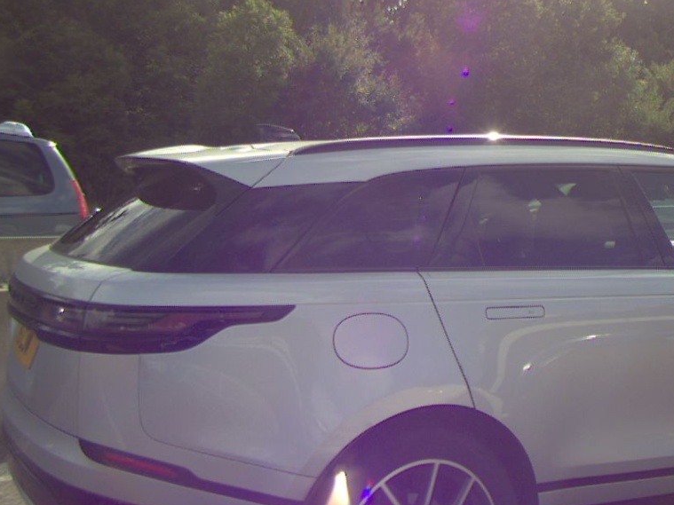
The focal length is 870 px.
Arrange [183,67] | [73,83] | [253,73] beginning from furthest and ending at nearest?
1. [183,67]
2. [73,83]
3. [253,73]

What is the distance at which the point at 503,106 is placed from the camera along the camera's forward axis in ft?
138

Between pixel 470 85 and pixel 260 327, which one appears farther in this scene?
pixel 470 85

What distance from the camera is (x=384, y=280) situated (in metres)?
2.66

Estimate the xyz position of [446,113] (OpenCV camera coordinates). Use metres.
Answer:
(5.04, -6.10, 39.38)

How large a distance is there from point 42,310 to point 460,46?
39.9 metres

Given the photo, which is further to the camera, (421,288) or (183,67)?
(183,67)

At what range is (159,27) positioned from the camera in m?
48.5

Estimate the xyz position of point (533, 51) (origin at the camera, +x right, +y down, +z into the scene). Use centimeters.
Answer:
(943, -927, 4062)

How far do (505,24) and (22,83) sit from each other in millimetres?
22946

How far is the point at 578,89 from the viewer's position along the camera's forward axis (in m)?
41.2

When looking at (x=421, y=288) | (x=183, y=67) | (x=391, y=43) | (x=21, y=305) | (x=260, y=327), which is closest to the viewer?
(x=21, y=305)

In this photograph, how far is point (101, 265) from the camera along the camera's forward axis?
7.78 ft

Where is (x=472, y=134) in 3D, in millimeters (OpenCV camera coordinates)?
(6265, -5184, 39299)

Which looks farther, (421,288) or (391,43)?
(391,43)

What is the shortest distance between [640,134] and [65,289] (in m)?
45.1

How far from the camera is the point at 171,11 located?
47.8m

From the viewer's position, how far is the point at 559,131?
133 feet

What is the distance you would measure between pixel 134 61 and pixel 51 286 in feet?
165

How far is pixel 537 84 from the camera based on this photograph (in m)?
40.0

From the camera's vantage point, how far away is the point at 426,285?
2739 millimetres

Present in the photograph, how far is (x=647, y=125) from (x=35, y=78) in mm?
30766

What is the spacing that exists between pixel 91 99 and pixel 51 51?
3.91m
